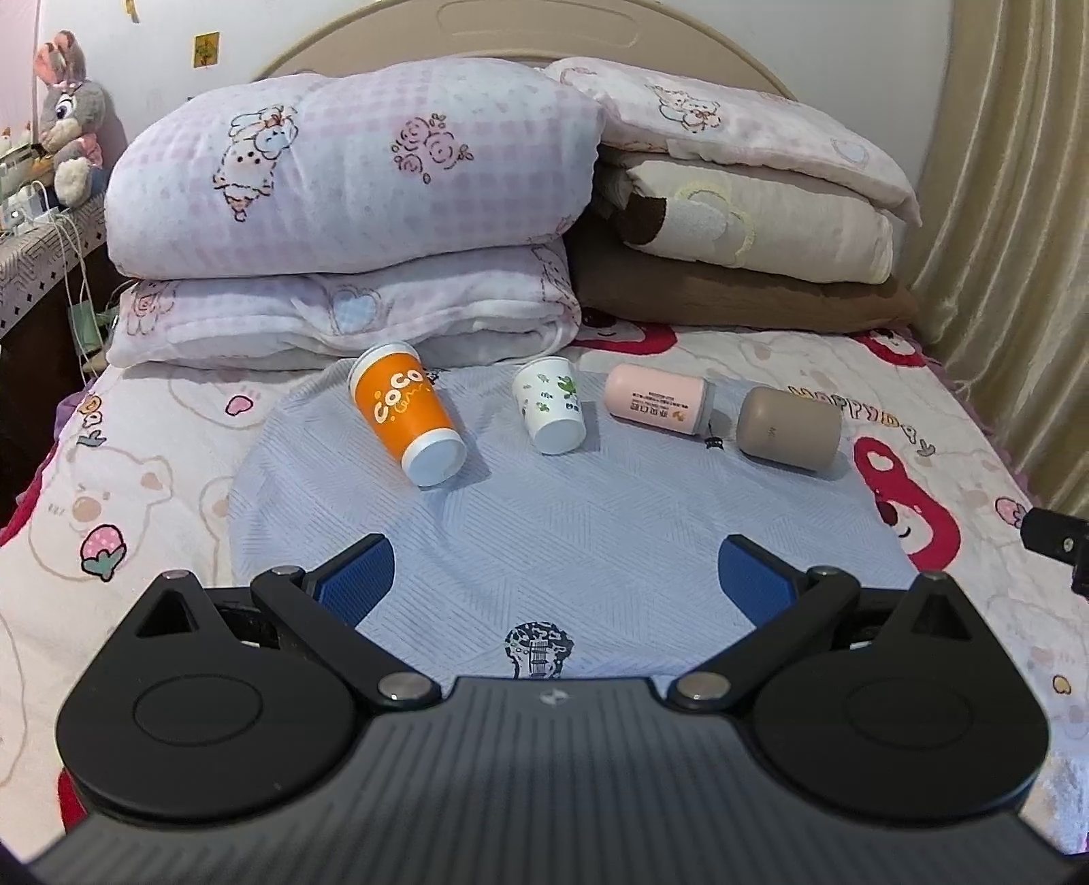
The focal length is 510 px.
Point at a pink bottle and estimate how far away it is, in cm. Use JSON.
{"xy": [644, 395], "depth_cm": 52.0}
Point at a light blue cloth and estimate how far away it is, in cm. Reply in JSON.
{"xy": [580, 564], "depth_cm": 41.0}
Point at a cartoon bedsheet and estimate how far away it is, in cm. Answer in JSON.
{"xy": [149, 456], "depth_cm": 44.5}
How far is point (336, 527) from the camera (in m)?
0.409
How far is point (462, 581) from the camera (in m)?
0.385
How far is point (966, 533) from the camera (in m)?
0.471
